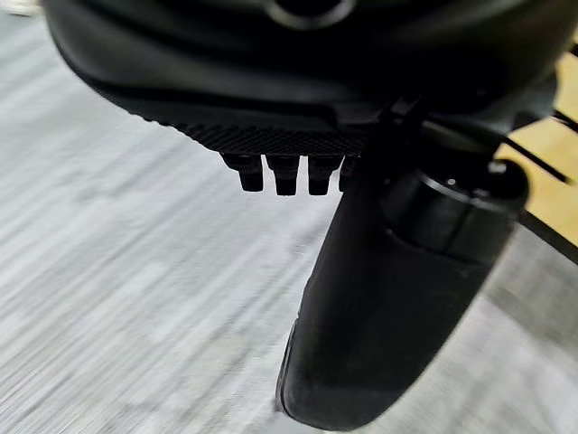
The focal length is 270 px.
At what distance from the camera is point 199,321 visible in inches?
22.56

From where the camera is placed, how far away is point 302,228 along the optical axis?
64.6 centimetres

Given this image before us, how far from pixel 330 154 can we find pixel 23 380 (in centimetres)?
79.5

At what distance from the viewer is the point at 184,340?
0.560 metres

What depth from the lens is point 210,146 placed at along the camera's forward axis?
85 mm

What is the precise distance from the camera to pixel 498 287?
597 millimetres

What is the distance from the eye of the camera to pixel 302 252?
2.049 ft

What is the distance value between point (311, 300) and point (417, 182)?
39 mm

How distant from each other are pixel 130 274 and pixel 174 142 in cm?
36.3

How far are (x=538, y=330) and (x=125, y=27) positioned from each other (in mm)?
772

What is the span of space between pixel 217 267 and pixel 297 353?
1.889 feet

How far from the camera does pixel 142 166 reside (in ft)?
2.366

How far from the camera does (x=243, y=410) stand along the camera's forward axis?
51.2cm

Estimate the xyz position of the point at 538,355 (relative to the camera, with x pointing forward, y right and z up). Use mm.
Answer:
(546, 475, -255)

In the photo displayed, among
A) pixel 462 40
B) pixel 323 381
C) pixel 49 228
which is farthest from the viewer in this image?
pixel 49 228

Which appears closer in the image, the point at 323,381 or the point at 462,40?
the point at 462,40

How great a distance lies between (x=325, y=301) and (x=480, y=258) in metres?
0.031

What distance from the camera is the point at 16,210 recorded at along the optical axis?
68.3 centimetres

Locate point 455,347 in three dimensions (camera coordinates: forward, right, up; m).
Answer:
(0.553, 0.310, -0.240)

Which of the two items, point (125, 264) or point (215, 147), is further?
point (125, 264)

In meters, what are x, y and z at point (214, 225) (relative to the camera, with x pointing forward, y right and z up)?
(0.654, -0.208, 0.006)

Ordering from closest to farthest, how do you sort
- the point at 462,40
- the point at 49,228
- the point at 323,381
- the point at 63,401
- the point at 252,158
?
1. the point at 462,40
2. the point at 323,381
3. the point at 252,158
4. the point at 63,401
5. the point at 49,228

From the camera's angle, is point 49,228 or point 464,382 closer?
point 464,382
